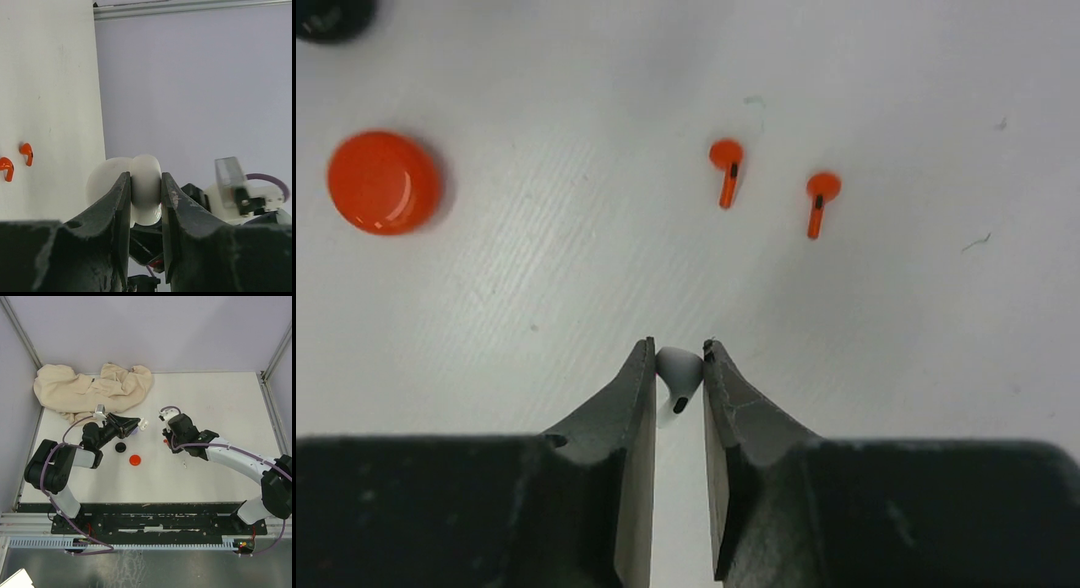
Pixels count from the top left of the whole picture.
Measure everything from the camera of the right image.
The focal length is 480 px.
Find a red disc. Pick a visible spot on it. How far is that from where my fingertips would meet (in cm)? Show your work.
Where the fingertips would meet: at (681, 350), depth ≈ 14.9 cm
Red disc: at (383, 181), depth ≈ 21.7 cm
Forward = object depth − fingertip depth = 21.7 − 14.9 = 6.8 cm
Right of the fingertips ≈ -13.8 cm
Down from the fingertips ≈ -6.9 cm
Distance = √(forward² + right² + down²) = √(6.8² + (-13.8)² + (-6.9)²) = 16.9 cm
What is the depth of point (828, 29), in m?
0.229
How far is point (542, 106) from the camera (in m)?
0.231
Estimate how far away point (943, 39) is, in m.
0.230
